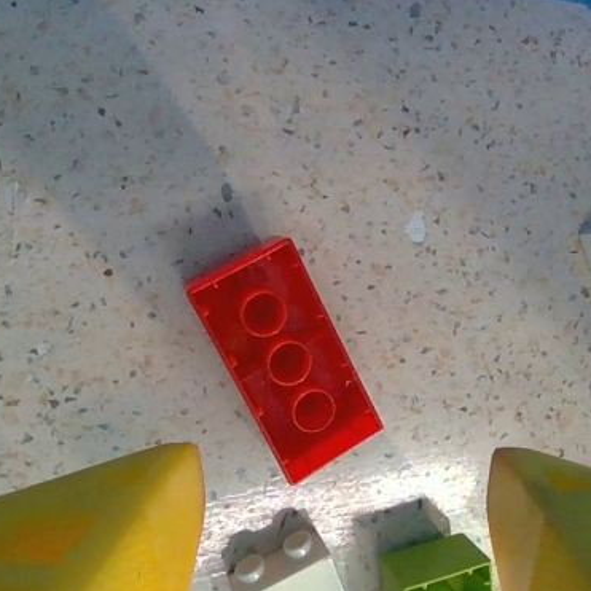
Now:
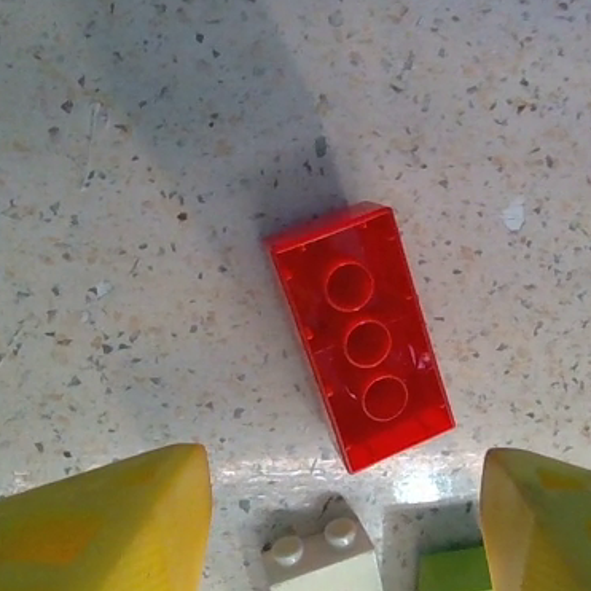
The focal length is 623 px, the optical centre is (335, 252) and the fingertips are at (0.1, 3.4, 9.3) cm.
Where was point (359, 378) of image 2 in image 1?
[286, 395]
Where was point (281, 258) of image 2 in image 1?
[196, 297]
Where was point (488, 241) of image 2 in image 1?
[395, 255]
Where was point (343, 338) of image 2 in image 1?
[266, 361]
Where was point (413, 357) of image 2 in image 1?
[334, 370]
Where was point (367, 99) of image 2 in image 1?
[263, 144]
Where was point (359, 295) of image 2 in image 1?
[274, 320]
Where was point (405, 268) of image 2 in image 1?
[312, 290]
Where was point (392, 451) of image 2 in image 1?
[328, 459]
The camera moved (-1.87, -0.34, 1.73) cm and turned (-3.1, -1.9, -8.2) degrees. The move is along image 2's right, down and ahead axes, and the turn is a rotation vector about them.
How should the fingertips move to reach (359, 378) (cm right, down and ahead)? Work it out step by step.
Match in image 1: (286, 395)
Lens distortion: small
With the camera's turn undone = (286, 395) rotated by (3.1, 1.9, 8.2) degrees = (290, 353)
Parallax in x = 290 − 359 = -69 px
Pixels from centre = 290 − 335 = -45 px
Depth = (focal length × move right − pixels from centre × move ahead) ÷ parallax = (623 × (-1.87) − (-45) × 1.73) ÷ (-69) = (-1165.01 − (-77.85)) ÷ (-69) = -1087.16 ÷ (-69) = 15.8 cm
Right of the camera = (x − centre x) × depth ÷ focal length = (359 − 335) × 15.8 ÷ 623 = 0.6 cm
Down from the camera = (y − centre y) × depth ÷ focal length = (378 − 252) × 15.8 ÷ 623 = 3.2 cm
From the fingertips = (right, down, depth) − fingertips = (0.6, 3.2, 15.8) − (0.1, 3.4, 9.3) = (0.5, -0.2, 6.5) cm
Between the fingers? no
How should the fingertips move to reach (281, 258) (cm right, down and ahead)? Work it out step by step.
Match in image 1: (196, 297)
Lens distortion: small
With the camera's turn undone = (196, 297) rotated by (3.1, 1.9, 8.2) degrees = (215, 245)
Parallax in x = 215 − 281 = -66 px
Pixels from centre = 215 − 335 = -120 px
Depth = (focal length × move right − pixels from centre × move ahead) ÷ parallax = (623 × (-1.87) − (-120) × 1.73) ÷ (-66) = (-1165.01 − (-207.6)) ÷ (-66) = -957.41 ÷ (-66) = 14.5 cm
Right of the camera = (x − centre x) × depth ÷ focal length = (281 − 335) × 14.5 ÷ 623 = -1.3 cm
Down from the camera = (y − centre y) × depth ÷ focal length = (258 − 252) × 14.5 ÷ 623 = 0.1 cm
From the fingertips = (right, down, depth) − fingertips = (-1.3, 0.1, 14.5) − (0.1, 3.4, 9.3) = (-1.4, -3.3, 5.2) cm
Between the fingers? no
